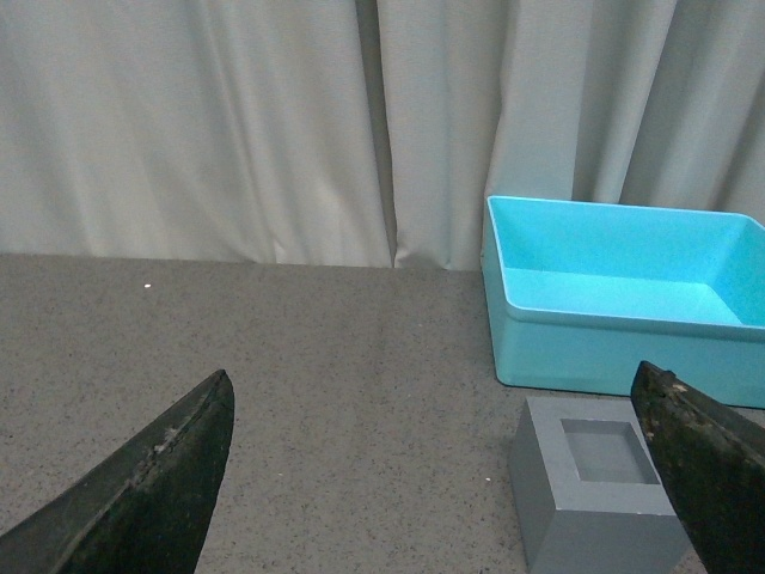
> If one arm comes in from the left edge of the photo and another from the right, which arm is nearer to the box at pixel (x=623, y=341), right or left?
right
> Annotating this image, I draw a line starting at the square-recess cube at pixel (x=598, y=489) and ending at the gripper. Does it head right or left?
left
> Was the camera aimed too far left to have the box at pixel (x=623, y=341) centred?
yes
